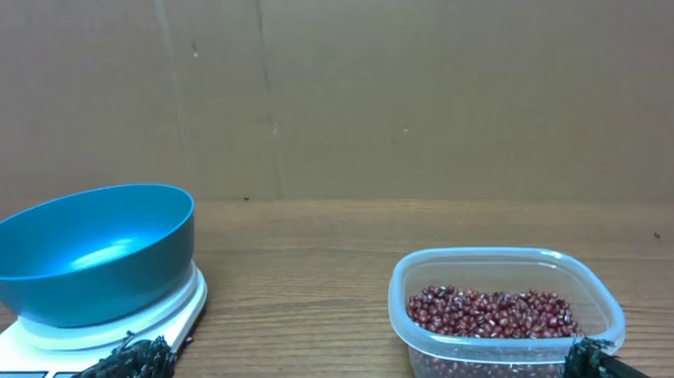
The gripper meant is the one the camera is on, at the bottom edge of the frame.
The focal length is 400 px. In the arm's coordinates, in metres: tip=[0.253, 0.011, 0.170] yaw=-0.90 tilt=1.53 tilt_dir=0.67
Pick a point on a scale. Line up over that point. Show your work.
Scale: pixel (40, 353)
Spot straight below the gripper: below the picture
Error right in the picture: about -0.267 m
Error up in the picture: about 0.162 m
Picture right, in the arm's axes = (cos(yaw), sin(yaw)) = (cos(-0.90), sin(-0.90)) = (0.622, -0.783)
Picture up, in the arm's axes = (-sin(yaw), cos(yaw)) = (0.783, 0.622)
Move = error right * picture right + error up * picture up = -0.267 * (0.622, -0.783) + 0.162 * (0.783, 0.622) = (-0.039, 0.310) m
New position = tip + move = (0.253, 0.011) + (-0.039, 0.310) = (0.214, 0.321) m
Distance to move = sqrt((-0.039)^2 + 0.310^2) = 0.312 m
Lined up to begin with (within 0.02 m)? 0.312 >= 0.02, so no
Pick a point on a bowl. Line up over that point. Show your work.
Bowl: pixel (85, 256)
Spot straight below the gripper: below the picture
Error right in the picture: about -0.293 m
Error up in the picture: about 0.271 m
Picture right, in the arm's axes = (cos(yaw), sin(yaw)) = (cos(-0.90), sin(-0.90)) = (0.622, -0.783)
Picture up, in the arm's axes = (-sin(yaw), cos(yaw)) = (0.783, 0.622)
Move = error right * picture right + error up * picture up = -0.293 * (0.622, -0.783) + 0.271 * (0.783, 0.622) = (0.030, 0.398) m
New position = tip + move = (0.253, 0.011) + (0.030, 0.398) = (0.283, 0.409) m
Distance to move = sqrt(0.030^2 + 0.398^2) = 0.399 m
Lined up to begin with (within 0.02 m)? 0.399 >= 0.02, so no
